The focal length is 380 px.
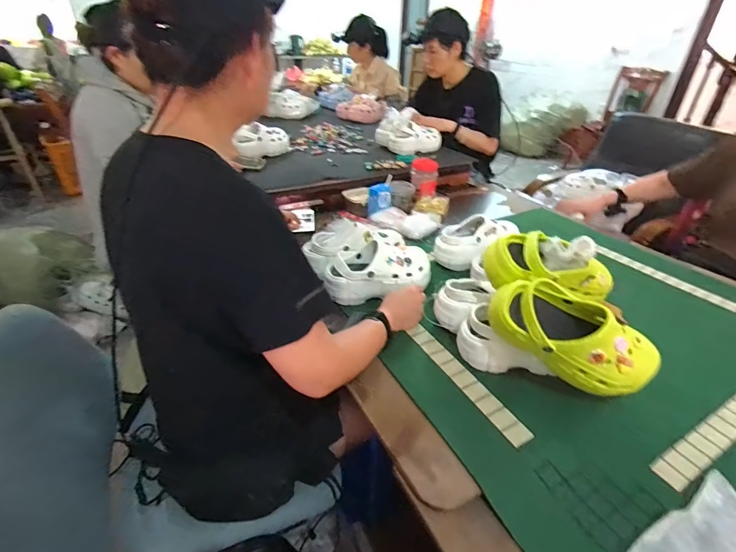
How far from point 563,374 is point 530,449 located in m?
0.12

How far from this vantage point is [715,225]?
1033 mm

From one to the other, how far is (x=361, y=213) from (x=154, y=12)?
794 millimetres

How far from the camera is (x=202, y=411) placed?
0.76m

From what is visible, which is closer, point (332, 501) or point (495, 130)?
point (332, 501)

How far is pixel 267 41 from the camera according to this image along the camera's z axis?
1.794ft

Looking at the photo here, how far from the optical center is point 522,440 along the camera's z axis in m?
0.56

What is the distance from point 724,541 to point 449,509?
306mm

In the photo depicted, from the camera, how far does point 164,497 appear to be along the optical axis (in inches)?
27.03

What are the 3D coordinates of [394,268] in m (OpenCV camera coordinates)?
(0.057, -0.016, 0.826)

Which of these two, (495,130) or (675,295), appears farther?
(495,130)

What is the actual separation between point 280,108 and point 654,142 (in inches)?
65.33

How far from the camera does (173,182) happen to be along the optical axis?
536 millimetres

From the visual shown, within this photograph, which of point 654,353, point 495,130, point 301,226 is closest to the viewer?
point 654,353

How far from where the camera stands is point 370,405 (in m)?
0.62

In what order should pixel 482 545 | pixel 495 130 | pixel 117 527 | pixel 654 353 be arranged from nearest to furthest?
1. pixel 482 545
2. pixel 654 353
3. pixel 117 527
4. pixel 495 130

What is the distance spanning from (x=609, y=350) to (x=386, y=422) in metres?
0.34

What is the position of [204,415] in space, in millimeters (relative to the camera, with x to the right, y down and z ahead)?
(-314, 268, 750)

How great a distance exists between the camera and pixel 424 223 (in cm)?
112.2

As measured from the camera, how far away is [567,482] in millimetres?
515

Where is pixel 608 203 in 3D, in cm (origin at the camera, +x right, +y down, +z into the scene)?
(77.4, -23.3, 120.8)

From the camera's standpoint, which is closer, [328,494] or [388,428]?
[388,428]

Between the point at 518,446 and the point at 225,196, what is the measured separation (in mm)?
584
